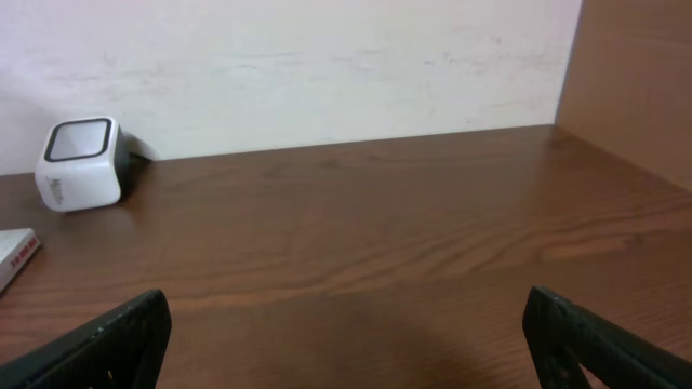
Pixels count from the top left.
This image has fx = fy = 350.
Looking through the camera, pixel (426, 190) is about 466 mm away.
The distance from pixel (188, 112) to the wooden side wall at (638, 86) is 670 mm.
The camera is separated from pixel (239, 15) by 489 mm.
